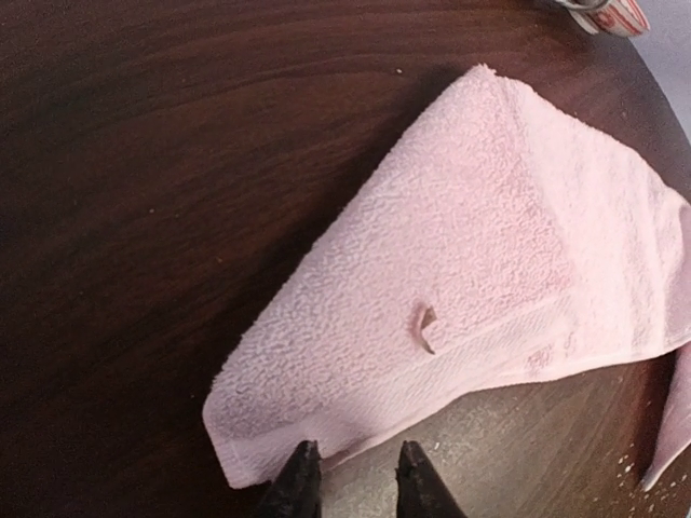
Prompt: How much reach is still needed along the approach axis to get level with the towel seen at (x=512, y=245)? (Unit: centimetres) Leave out the unit.
Response: 6.5

Prompt: Looking at the image, does the towel seen at (x=512, y=245) sit to the right of the end effector? Return a boolean.
Response: True

Prompt: The towel seen at (x=512, y=245): does the gripper go up or down in its camera picture to point straight at it?
Response: up

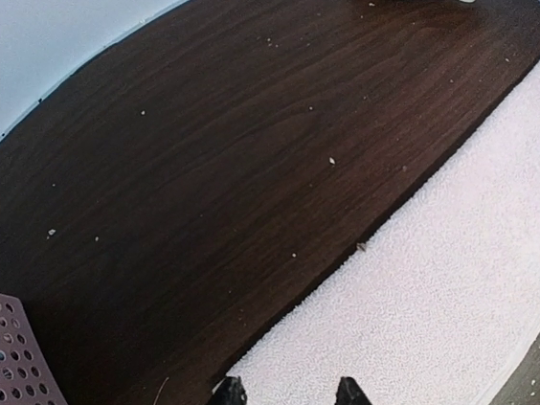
Prompt: How much reach is still needed along the approach axis to get level with the towel seen at (x=431, y=316)? (Unit: centimetres) Leave out the unit.
Response: 10.0

Prompt: Looking at the image, does the towel seen at (x=431, y=316) sit to the right of the end effector? Return a boolean.
Response: True

